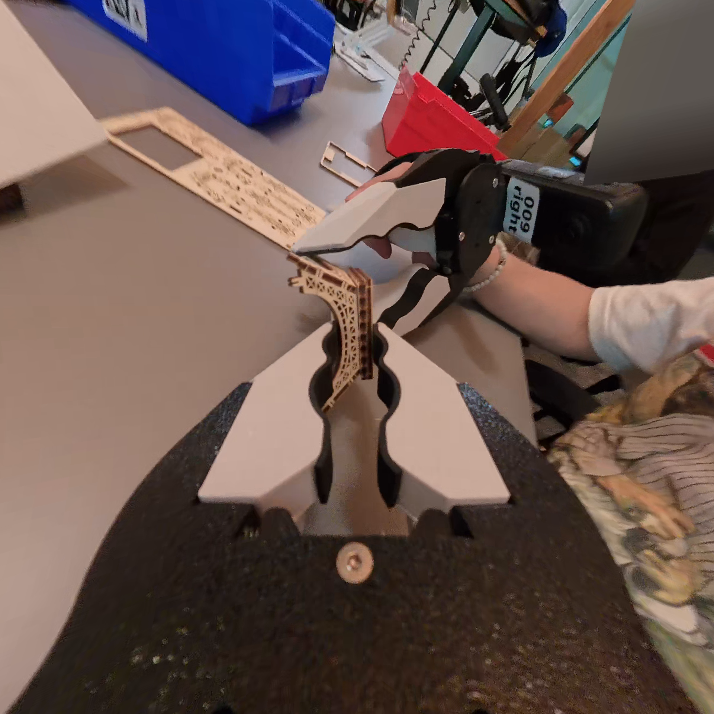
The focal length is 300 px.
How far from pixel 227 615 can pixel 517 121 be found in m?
4.17

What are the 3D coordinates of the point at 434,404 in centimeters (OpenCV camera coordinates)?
(2.3, 1.4, 8.8)

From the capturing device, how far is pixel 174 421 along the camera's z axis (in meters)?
0.14

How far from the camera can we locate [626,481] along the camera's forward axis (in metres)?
0.26

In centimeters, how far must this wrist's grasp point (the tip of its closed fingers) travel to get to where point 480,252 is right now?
13.7

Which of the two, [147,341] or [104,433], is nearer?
[104,433]

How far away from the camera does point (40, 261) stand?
0.15 m

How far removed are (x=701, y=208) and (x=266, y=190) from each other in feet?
2.96

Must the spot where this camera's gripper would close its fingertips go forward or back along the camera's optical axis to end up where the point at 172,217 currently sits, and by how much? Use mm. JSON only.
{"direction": "forward", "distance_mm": 57}

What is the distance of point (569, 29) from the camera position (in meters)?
3.44

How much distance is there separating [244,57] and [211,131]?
75 millimetres

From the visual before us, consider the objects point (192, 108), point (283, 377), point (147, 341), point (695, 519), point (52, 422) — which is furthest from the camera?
point (192, 108)

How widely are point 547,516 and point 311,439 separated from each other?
0.177 feet

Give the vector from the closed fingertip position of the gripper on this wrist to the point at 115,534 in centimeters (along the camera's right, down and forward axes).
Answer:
(-4.6, 4.8, -9.6)

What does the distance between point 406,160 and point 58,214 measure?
8.45 inches

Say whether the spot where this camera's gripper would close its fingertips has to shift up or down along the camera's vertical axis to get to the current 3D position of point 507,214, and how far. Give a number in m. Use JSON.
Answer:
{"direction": "up", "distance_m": 0.091}

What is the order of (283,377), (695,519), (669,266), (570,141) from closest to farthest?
1. (283,377)
2. (695,519)
3. (669,266)
4. (570,141)

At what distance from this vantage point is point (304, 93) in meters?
0.39

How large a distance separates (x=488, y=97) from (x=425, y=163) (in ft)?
2.66

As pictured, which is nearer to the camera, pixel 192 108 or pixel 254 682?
pixel 254 682

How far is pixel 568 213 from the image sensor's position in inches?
6.87

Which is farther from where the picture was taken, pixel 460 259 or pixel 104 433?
pixel 460 259

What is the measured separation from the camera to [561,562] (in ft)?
0.18

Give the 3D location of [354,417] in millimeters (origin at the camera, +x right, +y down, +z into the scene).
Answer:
(-2, 38, 191)

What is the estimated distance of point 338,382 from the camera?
0.13 meters

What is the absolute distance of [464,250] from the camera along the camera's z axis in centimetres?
21.4

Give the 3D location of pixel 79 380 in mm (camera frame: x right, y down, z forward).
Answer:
(-122, 10, 132)
